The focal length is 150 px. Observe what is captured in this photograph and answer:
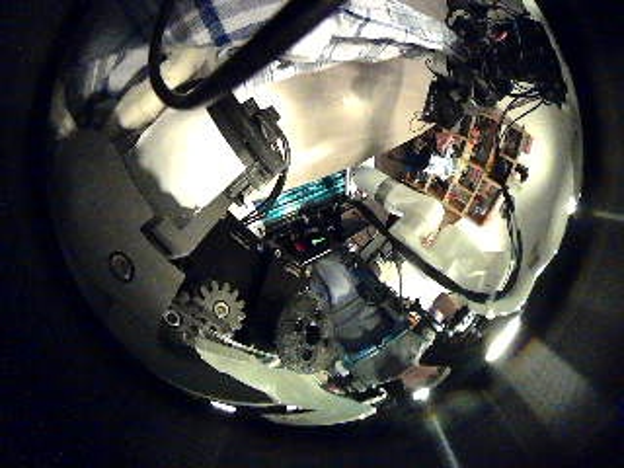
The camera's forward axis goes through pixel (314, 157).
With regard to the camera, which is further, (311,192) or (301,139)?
(311,192)

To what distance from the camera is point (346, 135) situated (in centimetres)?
33.6

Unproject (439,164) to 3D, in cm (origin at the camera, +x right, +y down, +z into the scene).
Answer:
(125.5, 7.0, 119.2)

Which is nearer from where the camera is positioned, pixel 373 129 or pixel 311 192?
pixel 373 129

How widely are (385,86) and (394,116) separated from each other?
10.1 centimetres

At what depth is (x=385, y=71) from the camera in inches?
12.38

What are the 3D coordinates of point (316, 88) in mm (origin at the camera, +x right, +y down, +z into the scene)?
(5, -129, 261)

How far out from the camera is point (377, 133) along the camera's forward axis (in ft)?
1.26

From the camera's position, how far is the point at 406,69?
34.6 cm

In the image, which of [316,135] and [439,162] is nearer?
[316,135]

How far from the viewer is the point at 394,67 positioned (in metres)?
0.32

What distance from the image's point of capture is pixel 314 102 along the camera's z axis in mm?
270

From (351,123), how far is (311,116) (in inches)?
4.22

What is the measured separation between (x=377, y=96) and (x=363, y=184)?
278 millimetres

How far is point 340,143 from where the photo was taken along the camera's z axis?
0.34 metres

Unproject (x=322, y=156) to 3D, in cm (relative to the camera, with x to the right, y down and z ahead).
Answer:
(1.9, -0.2, 33.0)

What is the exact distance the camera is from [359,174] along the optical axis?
49.2 cm

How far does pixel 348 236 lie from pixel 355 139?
11.86 inches

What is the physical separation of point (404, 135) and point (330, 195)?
0.34 meters

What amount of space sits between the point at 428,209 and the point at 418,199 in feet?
0.13

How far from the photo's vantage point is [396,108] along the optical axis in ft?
1.27

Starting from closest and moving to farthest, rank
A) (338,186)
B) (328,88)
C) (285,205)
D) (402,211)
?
(328,88) → (402,211) → (285,205) → (338,186)

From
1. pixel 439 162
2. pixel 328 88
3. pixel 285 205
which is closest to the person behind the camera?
pixel 328 88
